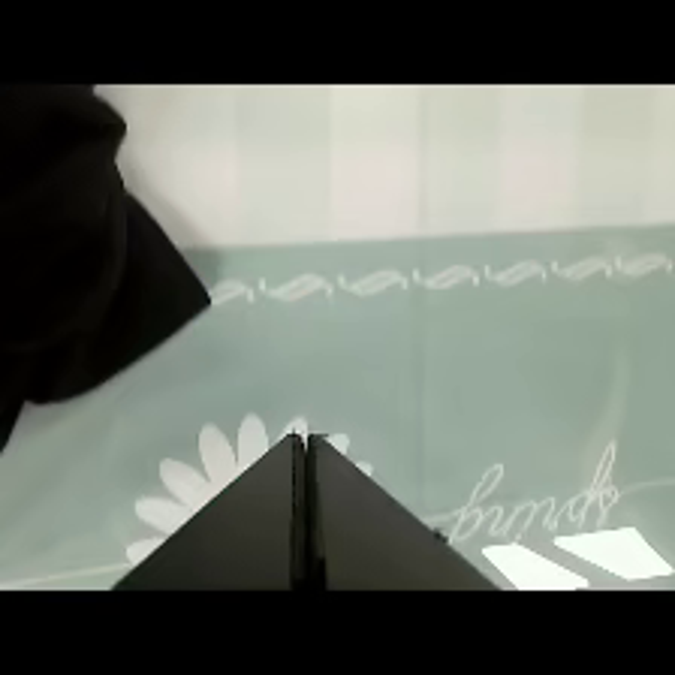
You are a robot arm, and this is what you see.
Between the point at (459, 486) and the point at (91, 320), the object deeper in the scene is the point at (459, 486).
Between the point at (516, 531) and the point at (227, 372), the object deeper in the scene is the point at (516, 531).
Relative to the camera, the point at (549, 411) sits at a depth of 35.7cm.
The camera sees the point at (519, 194) at a depth of 32.8cm.
The range from the camera to the point at (492, 565) is 36.8cm.
